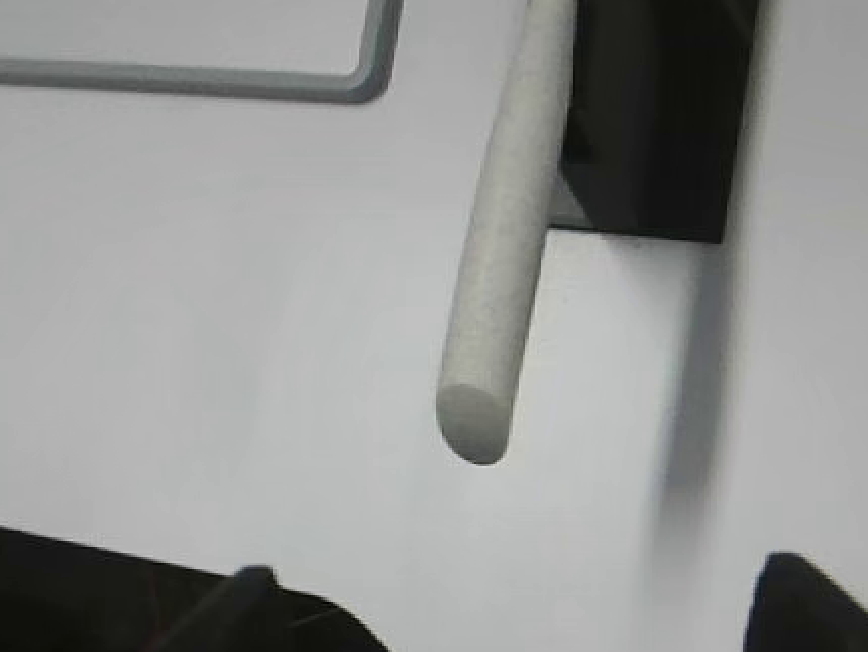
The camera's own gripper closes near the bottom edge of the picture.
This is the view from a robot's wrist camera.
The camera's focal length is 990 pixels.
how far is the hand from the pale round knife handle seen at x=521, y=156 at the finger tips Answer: 0.151 meters.
